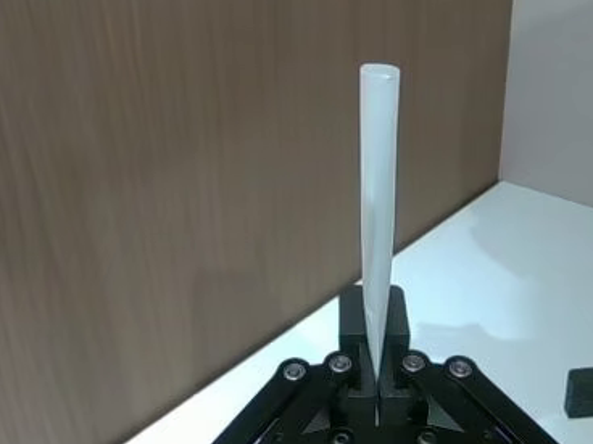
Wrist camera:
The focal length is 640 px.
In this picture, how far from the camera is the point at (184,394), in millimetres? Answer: 512
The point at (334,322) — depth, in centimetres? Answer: 58.7
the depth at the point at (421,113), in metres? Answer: 0.631
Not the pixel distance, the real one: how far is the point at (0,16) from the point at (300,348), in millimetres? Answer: 351
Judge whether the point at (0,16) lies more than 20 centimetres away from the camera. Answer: yes
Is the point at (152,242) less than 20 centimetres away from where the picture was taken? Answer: no
